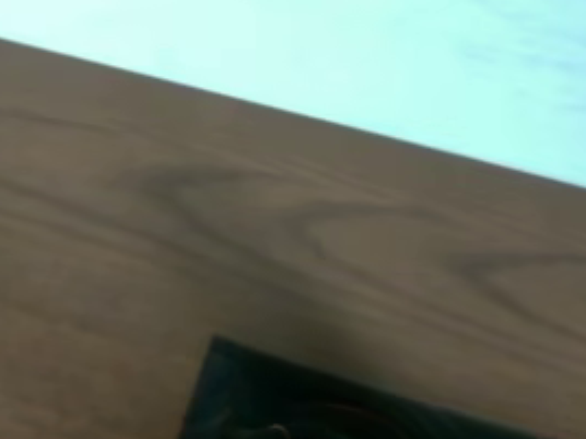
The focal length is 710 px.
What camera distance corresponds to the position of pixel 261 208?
17.59 inches

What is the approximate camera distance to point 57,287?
1.245ft

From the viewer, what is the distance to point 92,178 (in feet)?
1.43

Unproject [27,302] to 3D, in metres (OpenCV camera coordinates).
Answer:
(-0.141, 0.044, 0.369)

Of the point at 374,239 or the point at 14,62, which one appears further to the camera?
the point at 14,62

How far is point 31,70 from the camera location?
0.49 metres

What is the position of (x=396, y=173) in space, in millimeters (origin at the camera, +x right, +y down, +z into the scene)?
(70, -31, 492)

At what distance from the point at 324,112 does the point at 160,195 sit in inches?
5.56

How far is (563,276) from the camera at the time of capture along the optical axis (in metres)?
0.46

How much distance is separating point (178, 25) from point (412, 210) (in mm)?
200

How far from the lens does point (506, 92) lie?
18.75 inches

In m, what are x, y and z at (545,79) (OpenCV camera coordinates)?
(0.161, -0.089, 0.463)

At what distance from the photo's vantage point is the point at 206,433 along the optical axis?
1.114 ft

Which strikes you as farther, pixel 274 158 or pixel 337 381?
pixel 274 158

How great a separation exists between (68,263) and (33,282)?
22 mm

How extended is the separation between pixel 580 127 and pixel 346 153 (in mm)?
157

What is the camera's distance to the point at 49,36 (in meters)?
0.50

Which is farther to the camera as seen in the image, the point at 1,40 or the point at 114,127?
the point at 1,40

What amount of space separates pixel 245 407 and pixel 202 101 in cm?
23.6

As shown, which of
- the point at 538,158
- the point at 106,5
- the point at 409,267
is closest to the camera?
the point at 409,267

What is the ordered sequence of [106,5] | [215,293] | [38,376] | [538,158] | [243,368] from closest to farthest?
1. [38,376]
2. [243,368]
3. [215,293]
4. [106,5]
5. [538,158]

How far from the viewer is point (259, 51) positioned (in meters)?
0.48

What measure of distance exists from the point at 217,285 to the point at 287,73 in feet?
0.56
